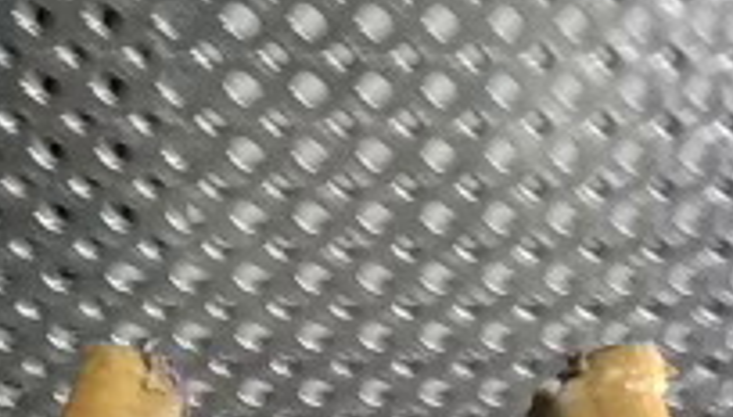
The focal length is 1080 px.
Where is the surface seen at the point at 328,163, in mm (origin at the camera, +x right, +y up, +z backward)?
(-12, 14, -333)

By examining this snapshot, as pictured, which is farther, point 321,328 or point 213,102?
point 321,328

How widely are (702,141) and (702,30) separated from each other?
34mm

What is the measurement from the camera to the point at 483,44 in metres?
0.32

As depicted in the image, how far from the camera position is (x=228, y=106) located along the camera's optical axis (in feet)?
1.07

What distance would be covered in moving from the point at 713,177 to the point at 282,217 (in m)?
0.14

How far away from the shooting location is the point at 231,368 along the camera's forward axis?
0.35m

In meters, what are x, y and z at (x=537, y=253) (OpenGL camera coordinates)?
(0.054, -0.014, -0.344)

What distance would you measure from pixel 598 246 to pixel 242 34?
130mm

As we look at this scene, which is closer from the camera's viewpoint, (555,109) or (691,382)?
(555,109)

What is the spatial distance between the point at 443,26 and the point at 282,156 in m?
0.06

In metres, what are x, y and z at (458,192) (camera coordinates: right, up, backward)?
(0.029, 0.005, -0.337)

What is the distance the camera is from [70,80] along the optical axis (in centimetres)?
32.3

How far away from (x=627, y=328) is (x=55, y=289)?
18.4cm

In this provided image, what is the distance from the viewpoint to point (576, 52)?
32.6 centimetres

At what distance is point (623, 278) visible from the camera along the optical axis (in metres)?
0.35

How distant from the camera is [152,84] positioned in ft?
1.06

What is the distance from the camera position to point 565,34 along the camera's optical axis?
324 millimetres

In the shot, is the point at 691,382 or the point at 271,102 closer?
the point at 271,102

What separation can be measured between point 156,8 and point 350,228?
3.48 inches

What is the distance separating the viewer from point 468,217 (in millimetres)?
339
